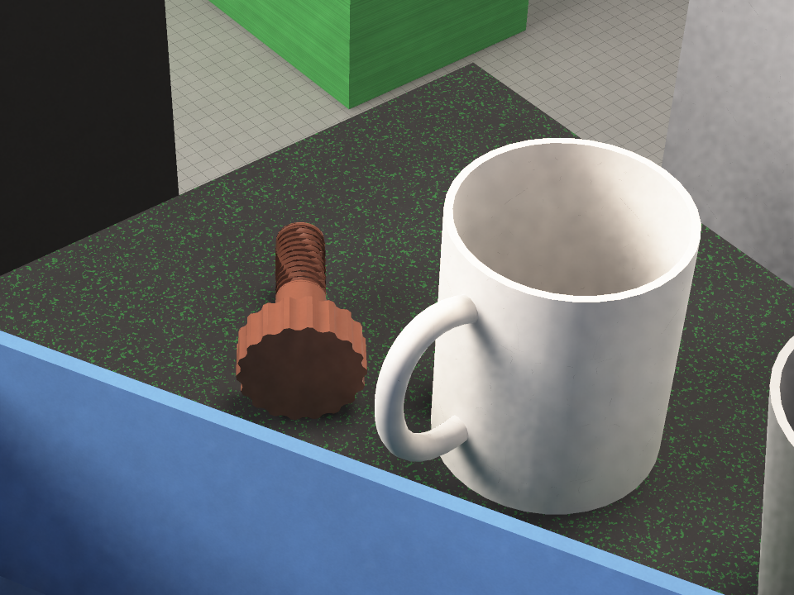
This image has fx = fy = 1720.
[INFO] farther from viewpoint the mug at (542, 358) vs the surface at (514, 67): The surface at (514, 67)
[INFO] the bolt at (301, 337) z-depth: 61.8 cm
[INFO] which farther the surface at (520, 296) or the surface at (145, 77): The surface at (145, 77)
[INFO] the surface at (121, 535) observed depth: 53.6 cm
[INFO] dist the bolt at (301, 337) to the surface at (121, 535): 11.3 cm
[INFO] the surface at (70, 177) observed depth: 111.3 cm
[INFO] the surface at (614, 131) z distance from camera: 208.6 cm
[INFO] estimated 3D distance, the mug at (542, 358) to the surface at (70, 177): 61.4 cm
